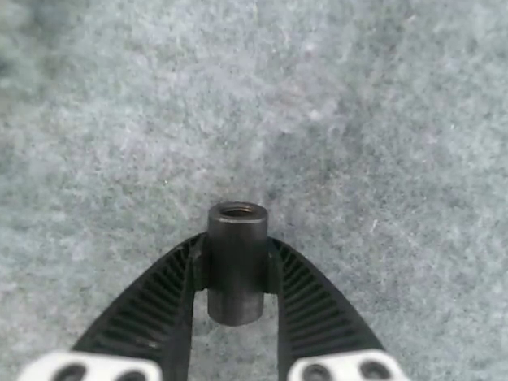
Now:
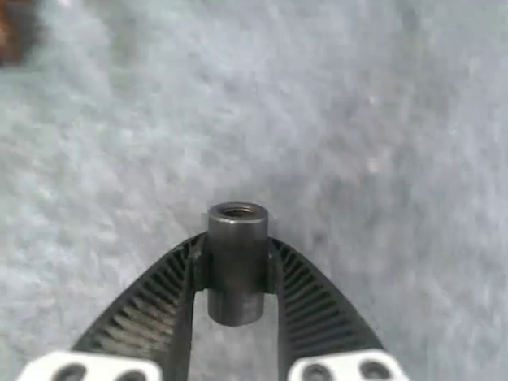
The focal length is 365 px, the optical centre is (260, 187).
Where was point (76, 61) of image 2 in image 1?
[2, 46]
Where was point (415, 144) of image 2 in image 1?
[362, 88]
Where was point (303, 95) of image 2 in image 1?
[237, 51]
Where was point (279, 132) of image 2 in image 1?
[217, 92]
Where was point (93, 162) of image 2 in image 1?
[34, 146]
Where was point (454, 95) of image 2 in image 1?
[397, 31]
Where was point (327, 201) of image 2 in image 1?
[277, 158]
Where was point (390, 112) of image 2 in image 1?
[331, 57]
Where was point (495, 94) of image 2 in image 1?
[442, 24]
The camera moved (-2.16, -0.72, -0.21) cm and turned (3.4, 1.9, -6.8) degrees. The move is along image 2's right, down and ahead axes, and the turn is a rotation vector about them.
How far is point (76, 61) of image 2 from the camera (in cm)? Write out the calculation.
Match in image 1: (2, 46)
Lens distortion: small
Corrected for the turn = (2, 46) rotated by (-3.4, -1.9, 6.8) degrees = (7, 37)
Disparity in x = 7 - 76 = -69 px
Pixels from centre = 7 - 260 = -253 px
Depth = (focal length * move right - pixels from centre * move ahead) / disparity = (365 * (-2.16) - (-253) * (-0.21)) / (-69) = (-788.4 - 53.13) / (-69) = -841.53 / (-69) = 12.2 cm
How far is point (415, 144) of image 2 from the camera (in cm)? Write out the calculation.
Match in image 1: (362, 88)
Lens distortion: small
Corrected for the turn = (362, 88) rotated by (-3.4, -1.9, 6.8) degrees = (357, 123)
Disparity in x = 357 - 415 = -58 px
Pixels from centre = 357 - 260 = 97 px
Depth = (focal length * move right - pixels from centre * move ahead) / disparity = (365 * (-2.16) - 97 * (-0.21)) / (-58) = (-788.4 - (-20.37)) / (-58) = -768.03 / (-58) = 13.2 cm
